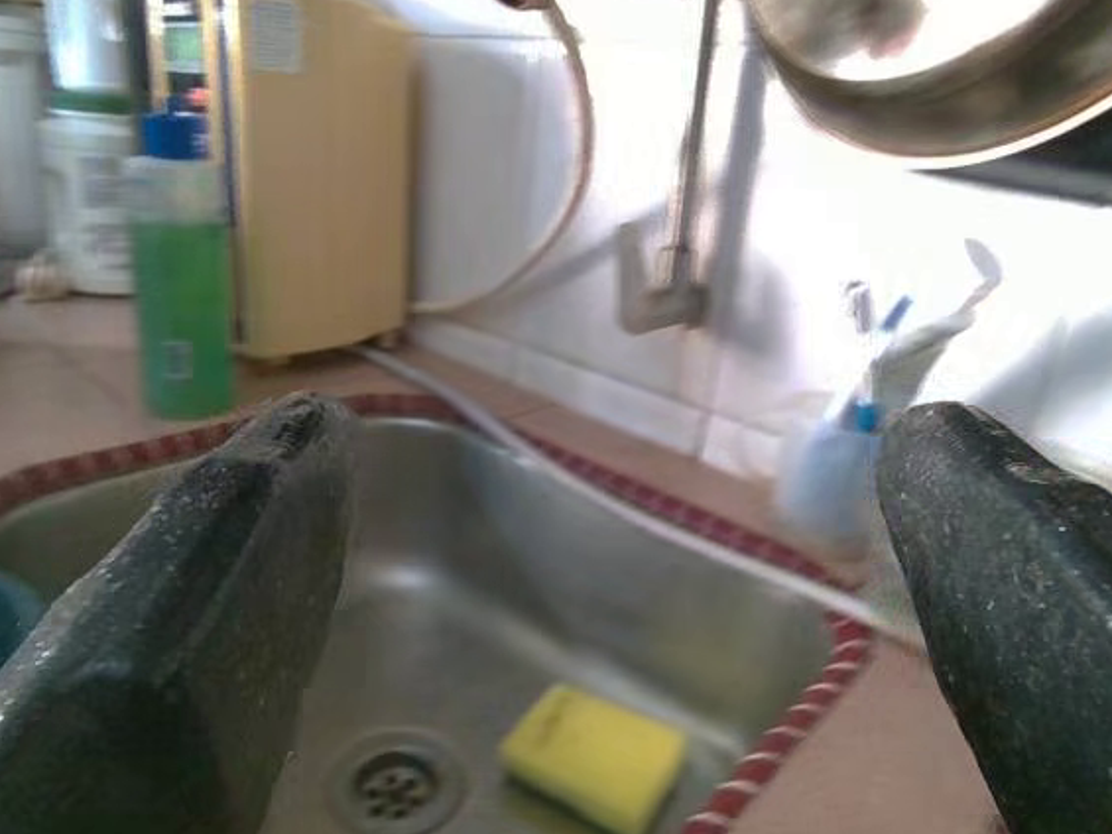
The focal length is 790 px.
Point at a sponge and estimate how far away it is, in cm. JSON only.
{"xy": [595, 754], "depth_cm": 47.1}
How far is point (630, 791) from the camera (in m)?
0.448
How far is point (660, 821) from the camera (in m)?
0.449
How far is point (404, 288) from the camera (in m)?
0.714
